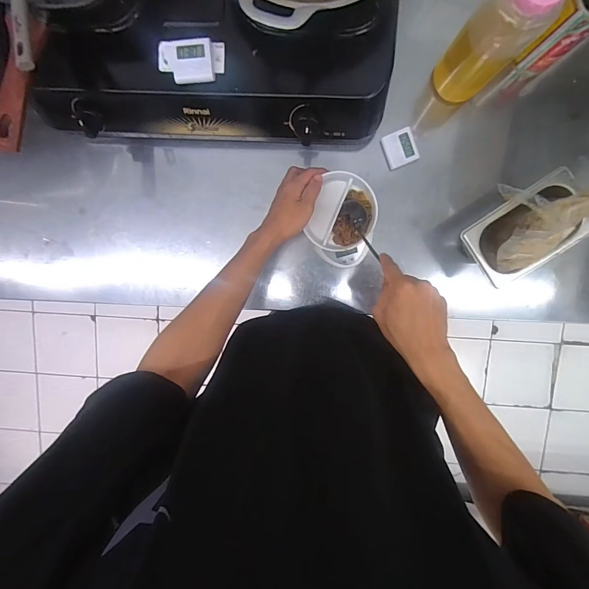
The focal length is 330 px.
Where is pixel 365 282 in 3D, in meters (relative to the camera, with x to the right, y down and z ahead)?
(0.130, -0.022, 0.613)

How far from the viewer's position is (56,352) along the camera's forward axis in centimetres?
159.8

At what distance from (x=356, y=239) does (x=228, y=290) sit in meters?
0.245

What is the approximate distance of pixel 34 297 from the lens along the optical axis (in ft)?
2.281

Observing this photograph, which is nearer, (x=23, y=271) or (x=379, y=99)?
(x=379, y=99)

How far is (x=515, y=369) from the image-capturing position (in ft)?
5.560

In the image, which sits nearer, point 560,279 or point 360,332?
point 360,332

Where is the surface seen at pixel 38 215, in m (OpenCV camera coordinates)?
(-0.487, -0.150, 0.631)

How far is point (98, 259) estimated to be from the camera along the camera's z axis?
64.6 cm

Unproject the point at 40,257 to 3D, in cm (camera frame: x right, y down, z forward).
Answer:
(-49.8, -7.3, 65.0)

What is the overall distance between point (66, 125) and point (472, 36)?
664 millimetres

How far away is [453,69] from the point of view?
0.532m

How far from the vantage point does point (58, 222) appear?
0.632m

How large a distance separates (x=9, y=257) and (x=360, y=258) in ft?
2.244

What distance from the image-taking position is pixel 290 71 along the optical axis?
0.578 metres

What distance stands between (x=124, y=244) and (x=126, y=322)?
3.696ft

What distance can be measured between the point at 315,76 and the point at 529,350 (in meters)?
1.657

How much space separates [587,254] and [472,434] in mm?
552

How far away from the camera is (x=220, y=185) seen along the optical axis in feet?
2.008

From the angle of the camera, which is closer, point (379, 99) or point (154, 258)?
point (379, 99)

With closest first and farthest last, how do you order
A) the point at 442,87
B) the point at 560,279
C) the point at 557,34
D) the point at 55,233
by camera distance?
the point at 557,34, the point at 442,87, the point at 55,233, the point at 560,279

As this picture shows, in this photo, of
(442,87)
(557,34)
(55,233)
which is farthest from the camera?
(55,233)

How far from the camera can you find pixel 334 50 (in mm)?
557
